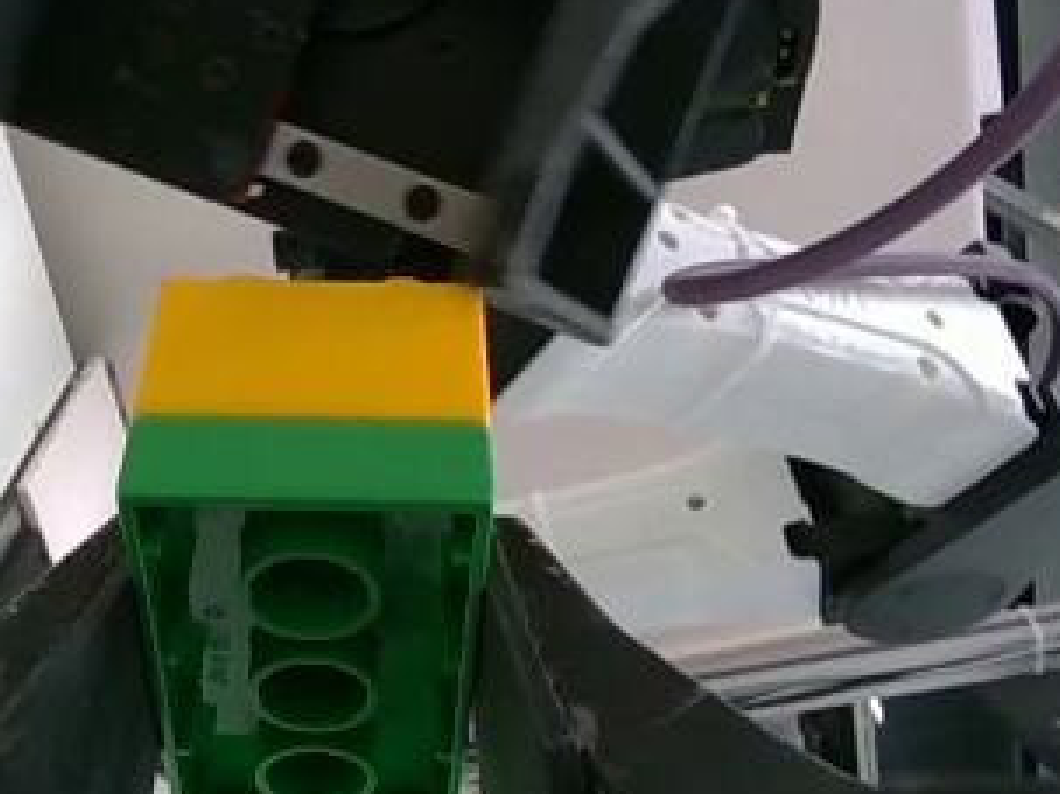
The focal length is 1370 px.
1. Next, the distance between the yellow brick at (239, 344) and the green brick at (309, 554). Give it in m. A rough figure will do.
0.02 m.
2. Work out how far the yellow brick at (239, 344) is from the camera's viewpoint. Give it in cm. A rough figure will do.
13 cm.
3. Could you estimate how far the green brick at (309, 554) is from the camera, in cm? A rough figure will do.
12 cm.
